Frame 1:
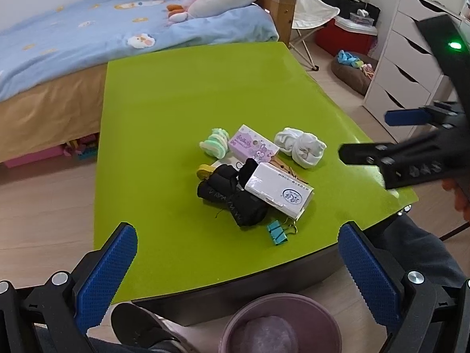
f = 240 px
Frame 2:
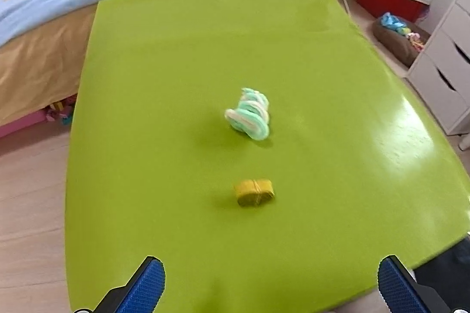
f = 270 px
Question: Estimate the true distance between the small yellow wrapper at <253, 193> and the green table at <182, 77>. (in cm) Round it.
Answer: approx. 17 centimetres

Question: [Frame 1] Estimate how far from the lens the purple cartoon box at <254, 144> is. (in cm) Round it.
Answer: approx. 32 centimetres

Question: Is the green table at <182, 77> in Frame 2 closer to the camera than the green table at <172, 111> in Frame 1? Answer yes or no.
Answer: yes

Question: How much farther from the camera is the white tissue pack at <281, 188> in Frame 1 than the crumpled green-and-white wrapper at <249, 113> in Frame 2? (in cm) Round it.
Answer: 3 centimetres

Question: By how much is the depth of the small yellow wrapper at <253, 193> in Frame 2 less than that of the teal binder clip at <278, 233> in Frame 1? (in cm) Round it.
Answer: 6 centimetres

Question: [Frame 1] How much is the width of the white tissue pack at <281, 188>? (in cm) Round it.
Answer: approx. 4 centimetres

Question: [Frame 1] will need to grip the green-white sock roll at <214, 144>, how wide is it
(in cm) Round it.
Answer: approx. 4 centimetres

